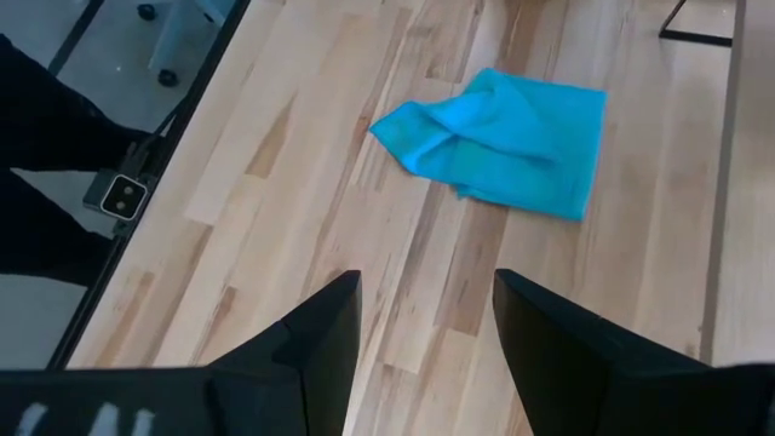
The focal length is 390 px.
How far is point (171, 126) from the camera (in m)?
0.489
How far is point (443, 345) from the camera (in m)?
0.376
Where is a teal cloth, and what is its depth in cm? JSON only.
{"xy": [504, 141], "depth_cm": 40.8}
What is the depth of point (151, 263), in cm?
44.0
